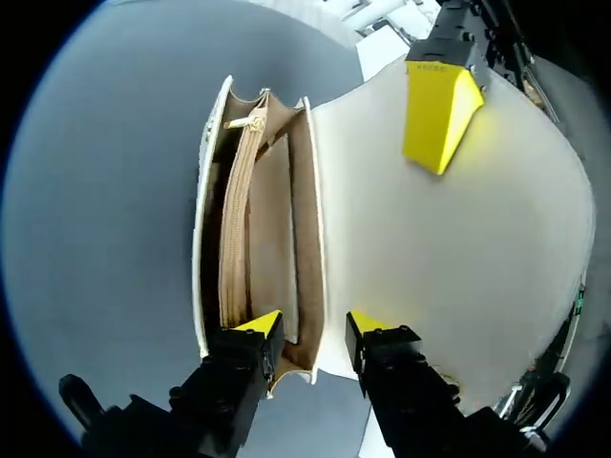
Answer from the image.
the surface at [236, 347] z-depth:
7 centimetres
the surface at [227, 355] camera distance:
7 centimetres
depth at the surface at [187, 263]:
17 centimetres
